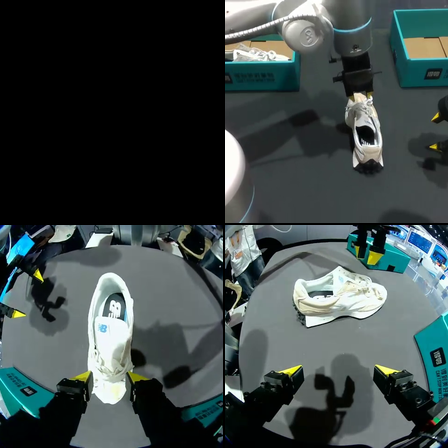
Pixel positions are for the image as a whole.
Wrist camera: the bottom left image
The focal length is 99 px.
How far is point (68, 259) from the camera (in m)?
0.305
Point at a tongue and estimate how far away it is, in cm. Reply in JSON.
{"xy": [107, 339], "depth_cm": 17.9}
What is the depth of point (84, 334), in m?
0.270
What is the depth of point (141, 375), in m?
0.244
